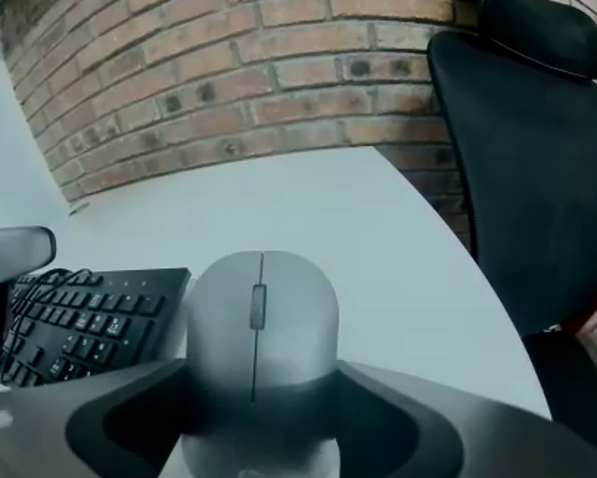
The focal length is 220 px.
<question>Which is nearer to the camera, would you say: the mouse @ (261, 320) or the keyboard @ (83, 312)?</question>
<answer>The mouse.</answer>
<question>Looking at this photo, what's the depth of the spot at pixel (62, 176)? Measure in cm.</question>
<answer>About 44.2 centimeters.</answer>
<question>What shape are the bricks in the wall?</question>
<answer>Rectangular</answer>
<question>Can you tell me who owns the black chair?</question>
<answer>No, I can't tell who owns the chair from this photo.</answer>
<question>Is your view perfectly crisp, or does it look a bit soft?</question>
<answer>It looks a bit soft, with fine details slightly blurred.</answer>
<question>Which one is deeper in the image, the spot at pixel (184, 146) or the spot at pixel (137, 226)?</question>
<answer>The spot at pixel (184, 146).</answer>
